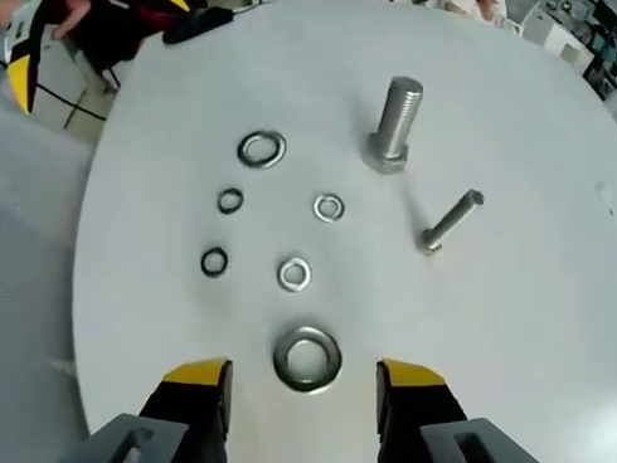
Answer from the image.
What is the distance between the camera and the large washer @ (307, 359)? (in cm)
13.2 centimetres.

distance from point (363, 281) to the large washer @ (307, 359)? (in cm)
5.4 centimetres.

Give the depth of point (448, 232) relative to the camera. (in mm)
130 millimetres.

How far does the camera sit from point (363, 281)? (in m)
0.149 metres.

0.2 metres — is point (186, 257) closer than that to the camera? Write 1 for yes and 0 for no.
1

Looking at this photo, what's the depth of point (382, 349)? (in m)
0.133 metres.

